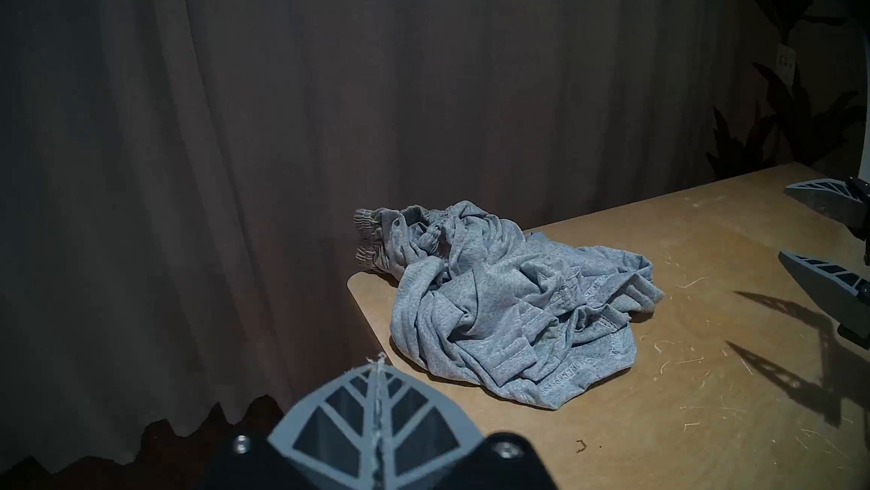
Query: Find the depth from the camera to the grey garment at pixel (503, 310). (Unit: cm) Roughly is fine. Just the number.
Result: 23
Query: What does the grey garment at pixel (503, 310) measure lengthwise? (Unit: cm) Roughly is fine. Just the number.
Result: 23
